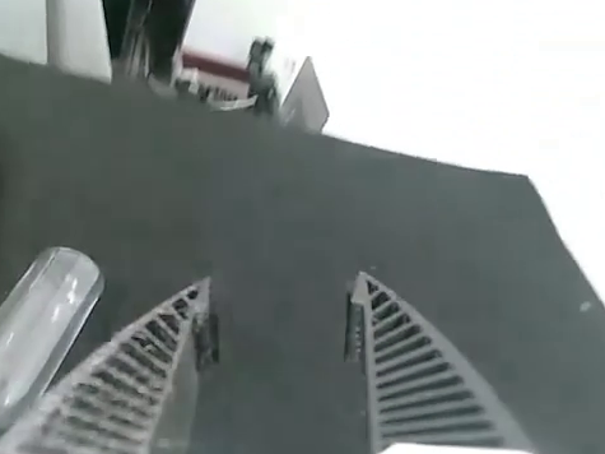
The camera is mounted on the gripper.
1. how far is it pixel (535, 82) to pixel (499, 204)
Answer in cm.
Just about 31.4 centimetres.
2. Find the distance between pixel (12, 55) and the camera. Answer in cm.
Roughly 47.0 centimetres.
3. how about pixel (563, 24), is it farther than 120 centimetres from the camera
No
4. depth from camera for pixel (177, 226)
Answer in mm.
Pixel (177, 226) sits about 407 millimetres away.
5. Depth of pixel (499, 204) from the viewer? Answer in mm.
The camera is 571 millimetres from pixel (499, 204).
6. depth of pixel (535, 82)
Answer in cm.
About 79.9 centimetres from the camera.
